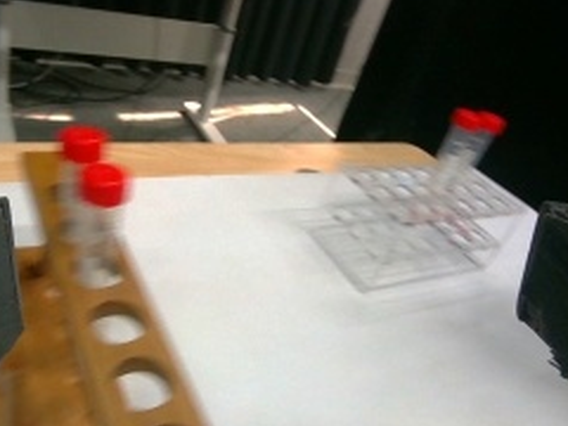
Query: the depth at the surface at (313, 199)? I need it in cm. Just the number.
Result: 51
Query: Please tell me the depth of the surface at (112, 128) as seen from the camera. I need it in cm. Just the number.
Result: 177
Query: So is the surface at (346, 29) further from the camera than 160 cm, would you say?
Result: yes
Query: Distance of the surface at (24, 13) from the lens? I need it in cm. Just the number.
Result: 147
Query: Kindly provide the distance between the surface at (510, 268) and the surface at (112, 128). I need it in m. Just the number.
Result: 1.54
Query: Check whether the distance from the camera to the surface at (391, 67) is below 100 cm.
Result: no
